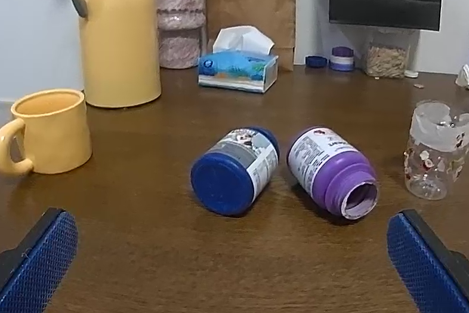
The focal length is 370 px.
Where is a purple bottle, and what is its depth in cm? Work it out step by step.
Pixel: (330, 170)
Edge pixels: (311, 196), (357, 150)
Span in pixels = √((357 - 311)² + (196 - 150)²) = 65 px
Physical span ≈ 5.9 cm
Depth = focal length · physical span / span in pixels = 370 · 5.9 / 65 = 33.6 cm
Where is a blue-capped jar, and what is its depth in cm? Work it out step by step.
Pixel: (228, 178)
Edge pixels: (214, 146), (260, 192)
Span in pixels = √((260 - 214)² + (192 - 146)²) = 65 px
Physical span ≈ 5.9 cm
Depth = focal length · physical span / span in pixels = 370 · 5.9 / 65 = 33.6 cm
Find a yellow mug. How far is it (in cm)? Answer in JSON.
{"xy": [49, 124], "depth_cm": 37.5}
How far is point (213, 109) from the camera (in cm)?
60.7
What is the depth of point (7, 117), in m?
1.09
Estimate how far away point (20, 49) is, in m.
1.01
